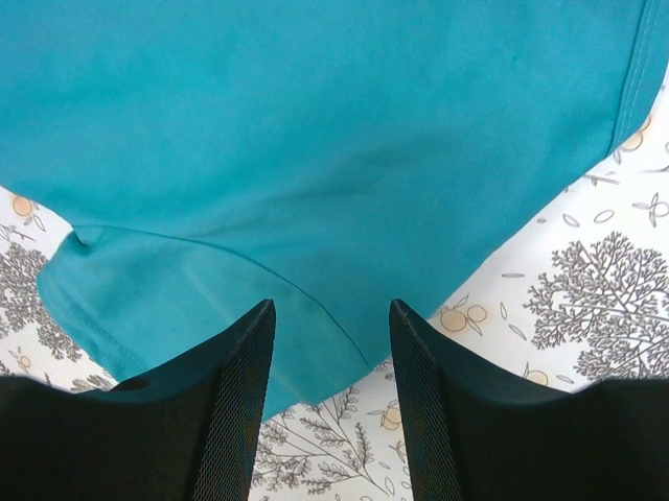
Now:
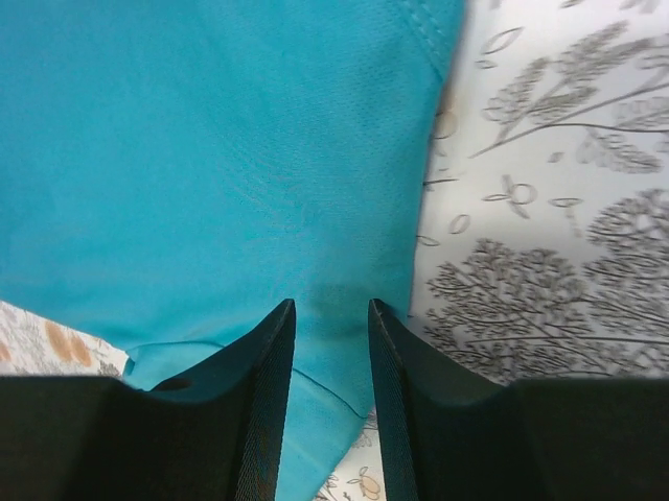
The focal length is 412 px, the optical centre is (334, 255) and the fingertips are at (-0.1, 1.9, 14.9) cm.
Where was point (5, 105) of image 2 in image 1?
out of view
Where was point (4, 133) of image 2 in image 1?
out of view
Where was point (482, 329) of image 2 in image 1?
[579, 296]
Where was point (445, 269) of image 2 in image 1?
[574, 246]
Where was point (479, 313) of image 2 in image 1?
[583, 284]
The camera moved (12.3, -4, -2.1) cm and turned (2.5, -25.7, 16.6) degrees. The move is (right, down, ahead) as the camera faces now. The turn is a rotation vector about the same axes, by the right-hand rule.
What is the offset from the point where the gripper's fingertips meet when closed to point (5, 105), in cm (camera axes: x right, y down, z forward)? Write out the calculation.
Match in image 1: out of view, so can't triangulate
Estimated depth ≈ 24.6 cm
Right of the camera ≈ -19.9 cm
Down from the camera ≈ -9.0 cm
From the fingertips = (right, down, depth) − fingertips = (-19.9, -9.0, 24.6) − (-0.1, 1.9, 14.9) = (-19.8, -10.9, 9.7) cm
If I closed now, would that point be between the fingertips? no
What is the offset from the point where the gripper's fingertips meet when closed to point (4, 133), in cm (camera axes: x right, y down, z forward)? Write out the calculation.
Match in image 1: out of view, so can't triangulate
Estimated depth ≈ 25.7 cm
Right of the camera ≈ -20.9 cm
Down from the camera ≈ -7.7 cm
From the fingertips = (right, down, depth) − fingertips = (-20.9, -7.7, 25.7) − (-0.1, 1.9, 14.9) = (-20.8, -9.6, 10.8) cm
If I closed now, would that point be between the fingertips? no
